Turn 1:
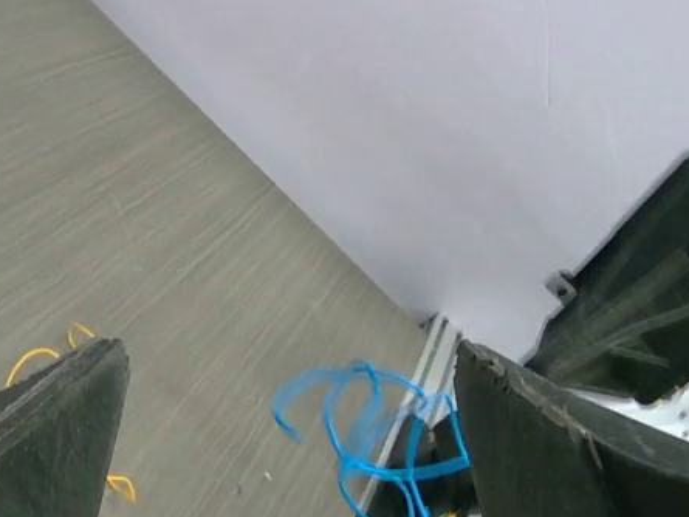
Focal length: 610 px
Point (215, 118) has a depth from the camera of 85.3 centimetres.
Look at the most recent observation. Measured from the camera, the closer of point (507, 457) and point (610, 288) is point (507, 457).
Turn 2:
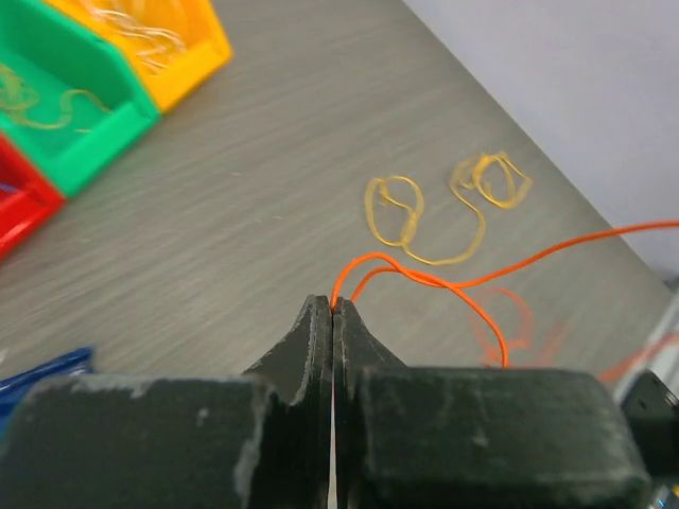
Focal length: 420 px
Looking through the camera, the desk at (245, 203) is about 41.8 centimetres away.
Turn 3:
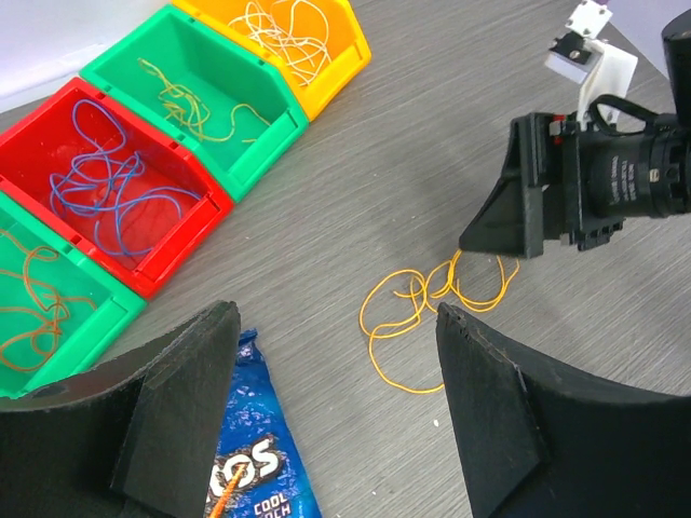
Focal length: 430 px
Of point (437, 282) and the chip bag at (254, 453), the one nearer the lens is the chip bag at (254, 453).
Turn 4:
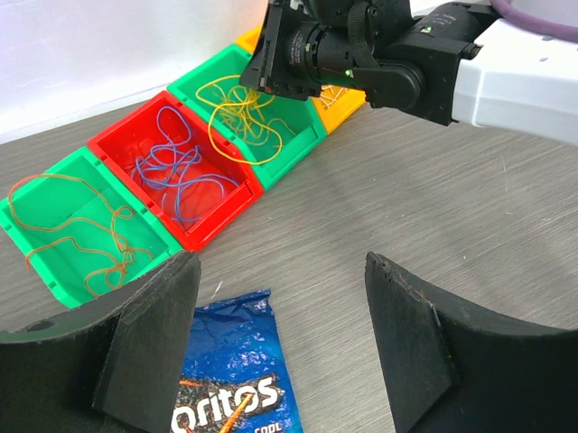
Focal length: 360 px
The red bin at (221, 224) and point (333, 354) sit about 19.6 centimetres from each other.
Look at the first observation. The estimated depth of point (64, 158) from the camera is 60.0 centimetres.
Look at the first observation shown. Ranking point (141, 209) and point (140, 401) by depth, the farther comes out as point (141, 209).
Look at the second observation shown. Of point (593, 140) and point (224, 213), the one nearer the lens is point (224, 213).
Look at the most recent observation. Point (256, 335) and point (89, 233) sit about 25.3 centimetres from each other.
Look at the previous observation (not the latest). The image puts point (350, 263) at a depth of 42.6 centimetres.
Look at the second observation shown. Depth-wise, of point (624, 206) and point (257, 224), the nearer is point (257, 224).
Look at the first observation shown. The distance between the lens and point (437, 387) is 78.9 centimetres.
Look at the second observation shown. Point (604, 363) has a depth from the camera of 47.8 centimetres.
